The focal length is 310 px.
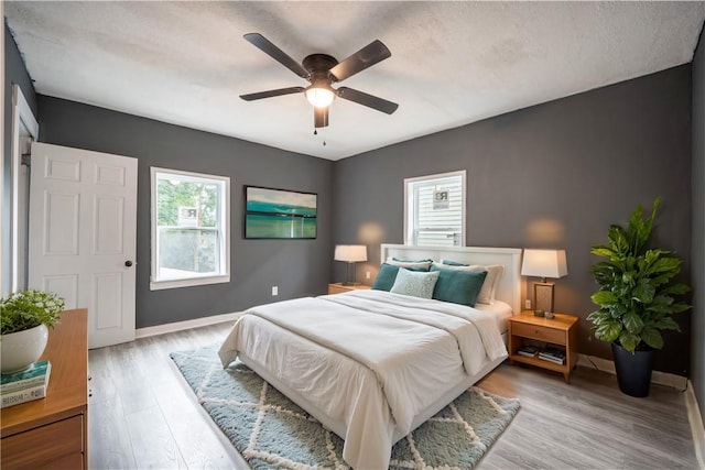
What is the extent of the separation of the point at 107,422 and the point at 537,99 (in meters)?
4.56

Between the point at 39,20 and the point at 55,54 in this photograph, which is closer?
the point at 39,20

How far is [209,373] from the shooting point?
2.75m

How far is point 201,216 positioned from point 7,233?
7.04 feet

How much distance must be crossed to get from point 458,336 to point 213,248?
3.52m

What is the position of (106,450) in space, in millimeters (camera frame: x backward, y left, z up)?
(-1822, 1454, -1275)

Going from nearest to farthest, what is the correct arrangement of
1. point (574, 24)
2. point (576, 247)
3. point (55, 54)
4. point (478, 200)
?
point (574, 24), point (55, 54), point (576, 247), point (478, 200)

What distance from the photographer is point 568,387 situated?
2.58 metres

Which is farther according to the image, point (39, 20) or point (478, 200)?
point (478, 200)

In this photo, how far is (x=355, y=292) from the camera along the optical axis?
3527mm

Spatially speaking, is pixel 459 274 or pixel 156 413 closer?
pixel 156 413

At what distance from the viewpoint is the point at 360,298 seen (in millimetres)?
3256

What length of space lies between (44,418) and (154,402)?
5.48 ft

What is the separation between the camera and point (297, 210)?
17.1ft

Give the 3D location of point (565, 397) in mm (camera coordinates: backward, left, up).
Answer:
(-2430, -1678, -1284)

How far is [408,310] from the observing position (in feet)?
9.15

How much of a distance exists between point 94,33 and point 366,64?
197cm

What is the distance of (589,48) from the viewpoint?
7.57 feet

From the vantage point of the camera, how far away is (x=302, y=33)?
2158 mm

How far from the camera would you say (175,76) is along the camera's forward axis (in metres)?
2.78

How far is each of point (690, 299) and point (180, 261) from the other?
5238mm

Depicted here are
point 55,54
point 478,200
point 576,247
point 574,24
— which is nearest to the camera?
point 574,24

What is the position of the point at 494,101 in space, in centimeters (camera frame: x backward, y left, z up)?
(-323, -148, 139)
